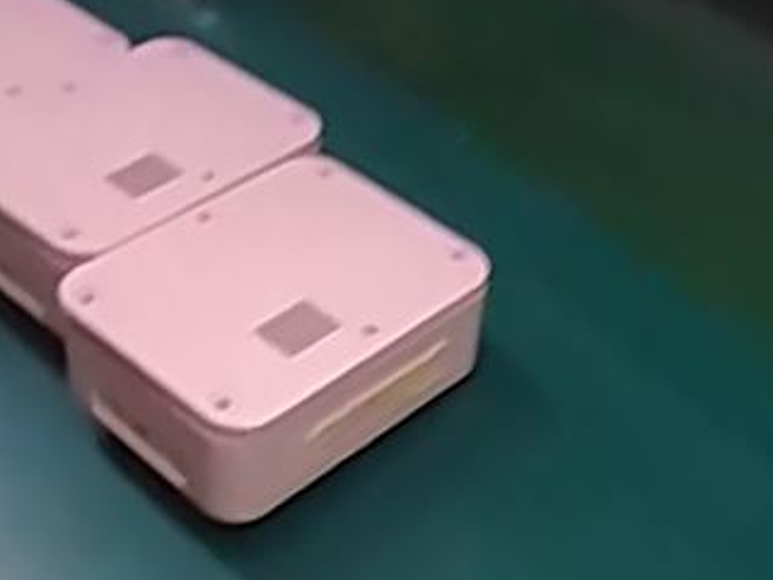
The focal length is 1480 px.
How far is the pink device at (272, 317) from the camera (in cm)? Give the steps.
Endpoints: (114, 436), (433, 218)
Real size ≈ 13.6 cm
Apparent size = √((433 − 114)² + (436 − 218)²) = 386 px
Depth = focal length × real size / apparent size = 1480 × 13.6 / 386 = 52.1 cm
